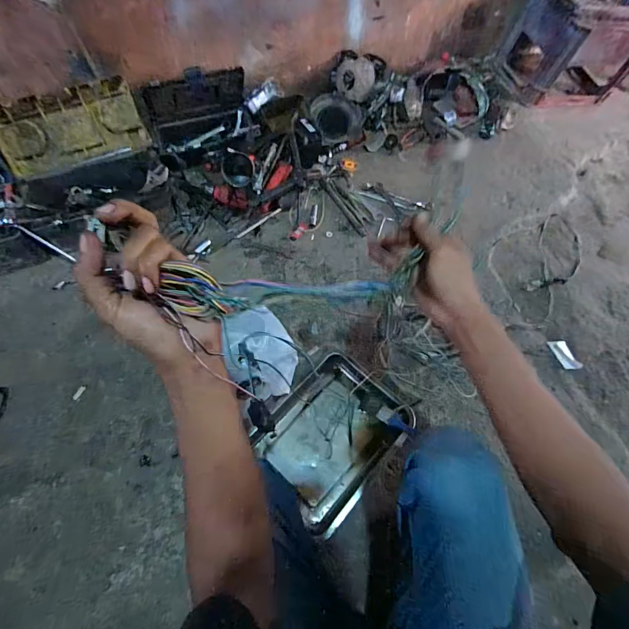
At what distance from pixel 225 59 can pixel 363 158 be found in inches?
20.21

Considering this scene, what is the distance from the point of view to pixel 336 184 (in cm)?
117.0

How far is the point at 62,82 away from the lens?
0.95 metres

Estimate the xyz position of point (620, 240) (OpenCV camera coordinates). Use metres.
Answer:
(0.960, -0.234, 1.135)

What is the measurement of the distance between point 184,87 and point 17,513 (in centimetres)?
117.8

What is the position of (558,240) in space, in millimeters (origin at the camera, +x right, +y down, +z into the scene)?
(739, -224, 1097)

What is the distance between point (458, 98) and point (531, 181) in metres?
0.42

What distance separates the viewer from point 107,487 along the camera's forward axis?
0.80m

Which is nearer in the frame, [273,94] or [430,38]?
[273,94]

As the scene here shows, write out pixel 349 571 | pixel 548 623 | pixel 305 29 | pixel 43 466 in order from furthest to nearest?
1. pixel 305 29
2. pixel 43 466
3. pixel 349 571
4. pixel 548 623

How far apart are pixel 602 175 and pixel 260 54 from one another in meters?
1.24

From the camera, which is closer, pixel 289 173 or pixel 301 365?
pixel 301 365

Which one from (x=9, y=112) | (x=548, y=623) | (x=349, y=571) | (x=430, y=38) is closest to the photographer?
(x=548, y=623)

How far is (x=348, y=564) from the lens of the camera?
2.419 feet

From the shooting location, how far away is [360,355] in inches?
36.09

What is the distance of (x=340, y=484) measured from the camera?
0.80m

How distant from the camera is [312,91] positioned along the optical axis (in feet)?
4.19

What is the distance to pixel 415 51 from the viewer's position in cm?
130.5

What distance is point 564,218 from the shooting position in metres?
1.13

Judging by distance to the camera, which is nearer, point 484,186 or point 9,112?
point 9,112

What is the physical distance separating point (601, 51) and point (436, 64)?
1.863 feet

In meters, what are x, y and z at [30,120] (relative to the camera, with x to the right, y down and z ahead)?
(-0.756, -0.516, 0.963)

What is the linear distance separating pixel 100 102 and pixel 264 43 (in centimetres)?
51.3
